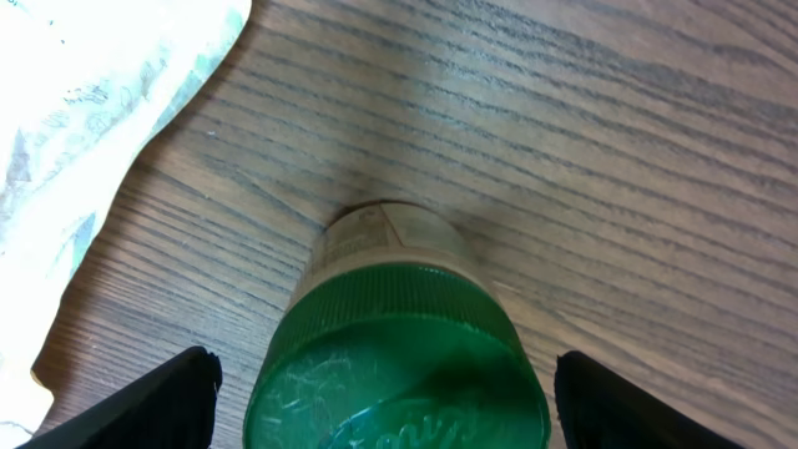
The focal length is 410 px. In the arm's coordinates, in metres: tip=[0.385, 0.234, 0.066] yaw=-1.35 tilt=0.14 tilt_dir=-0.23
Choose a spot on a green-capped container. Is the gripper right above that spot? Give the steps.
Green-capped container: pixel (397, 369)
Spot straight below the gripper: (394, 371)
Offset right in the image ≈ -0.001 m
Offset up in the image ≈ 0.010 m
Image right, in the arm's axes = (cos(yaw), sin(yaw)) = (cos(-1.35), sin(-1.35)) = (0.219, -0.976)
Image up, in the arm's axes = (-sin(yaw), cos(yaw)) = (0.976, 0.219)
Move = offset right × image right + offset up × image up = -0.001 × (0.219, -0.976) + 0.010 × (0.976, 0.219) = (0.010, 0.003) m
Target = tip + move = (0.385, 0.234) + (0.010, 0.003) = (0.395, 0.237) m
Distance to move = √(0.010² + 0.003²) = 0.010 m
Lined up (within 0.02 m)? 0.010 < 0.02, so yes
